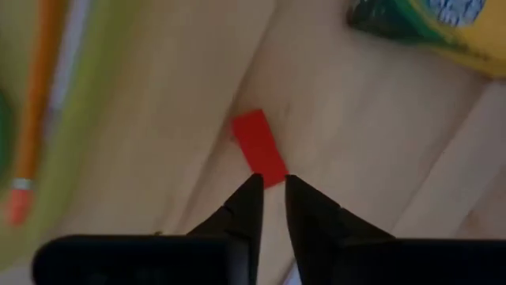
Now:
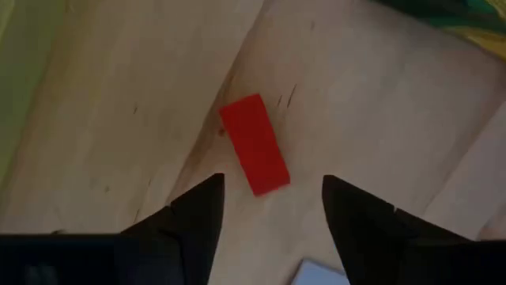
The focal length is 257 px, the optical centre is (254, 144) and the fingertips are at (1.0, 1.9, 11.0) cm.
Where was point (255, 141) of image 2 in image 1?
[258, 147]
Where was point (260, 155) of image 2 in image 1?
[262, 157]
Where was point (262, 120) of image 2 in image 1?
[263, 129]
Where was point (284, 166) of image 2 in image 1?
[283, 165]
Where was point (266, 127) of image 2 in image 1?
[266, 134]
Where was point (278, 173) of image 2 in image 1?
[278, 171]
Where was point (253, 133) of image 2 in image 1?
[256, 140]
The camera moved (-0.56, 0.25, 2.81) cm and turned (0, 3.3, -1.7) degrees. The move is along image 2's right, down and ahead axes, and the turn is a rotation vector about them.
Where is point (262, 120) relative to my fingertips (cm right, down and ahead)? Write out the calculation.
In image 1: (263, 129)
Lens distortion: small
Corrected for the turn = (263, 129) rotated by (0, -3.3, 1.7) degrees = (249, 129)
Shift in x = 249 - 262 = -13 px
Pixels from centre = 249 - 254 = -5 px
Depth = (focal length * move right - pixels from centre * move ahead) / shift = (257 * (-0.56) - (-5) * 2.81) / (-13) = (-143.92 - (-14.05)) / (-13) = -129.87 / (-13) = 10.0 cm
Right of the camera = (x - centre x) * depth / focal length = (262 - 254) * 10.0 / 257 = 0.3 cm
Down from the camera = (y - centre y) * depth / focal length = (120 - 144) * 10.0 / 257 = -0.9 cm
From the fingertips = (right, down, depth) - fingertips = (0.3, -0.9, 10.0) - (1.0, 1.9, 11.0) = (-0.7, -2.8, -1.0) cm
Between the fingers? no
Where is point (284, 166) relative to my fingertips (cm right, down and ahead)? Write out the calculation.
In image 1: (283, 165)
Lens distortion: small
Corrected for the turn = (283, 165) rotated by (0, -3.3, 1.7) degrees = (267, 166)
Shift in x = 267 - 284 = -17 px
Pixels from centre = 267 - 254 = 13 px
Depth = (focal length * move right - pixels from centre * move ahead) / shift = (257 * (-0.56) - 13 * 2.81) / (-17) = (-143.92 - 36.53) / (-17) = -180.45 / (-17) = 10.6 cm
Right of the camera = (x - centre x) * depth / focal length = (284 - 254) * 10.6 / 257 = 1.2 cm
Down from the camera = (y - centre y) * depth / focal length = (166 - 144) * 10.6 / 257 = 0.9 cm
From the fingertips = (right, down, depth) - fingertips = (1.2, 0.9, 10.6) - (1.0, 1.9, 11.0) = (0.2, -1.0, -0.4) cm
Between the fingers? maybe
